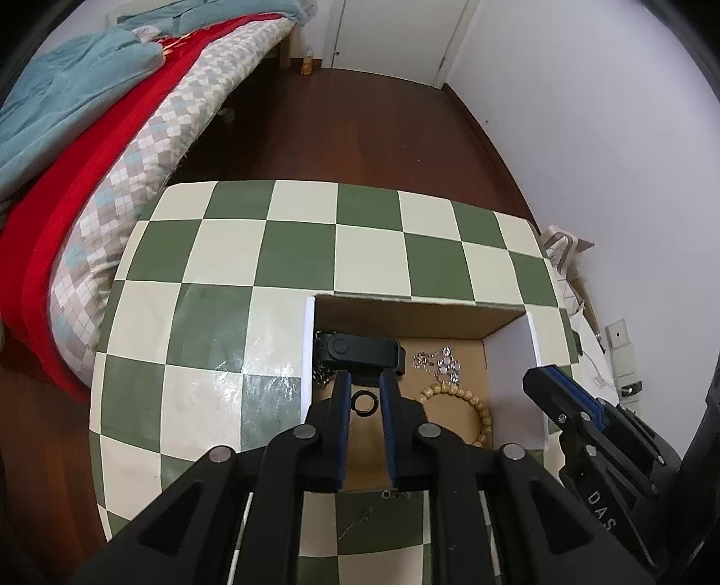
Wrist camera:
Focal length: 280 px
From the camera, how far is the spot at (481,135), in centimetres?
Close to 125.6 cm.
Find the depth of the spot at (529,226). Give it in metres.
About 0.364 m from the camera.
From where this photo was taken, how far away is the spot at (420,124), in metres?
Roughly 1.230 m from the viewpoint.
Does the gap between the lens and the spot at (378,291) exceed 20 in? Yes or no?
no
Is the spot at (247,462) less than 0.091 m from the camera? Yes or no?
yes
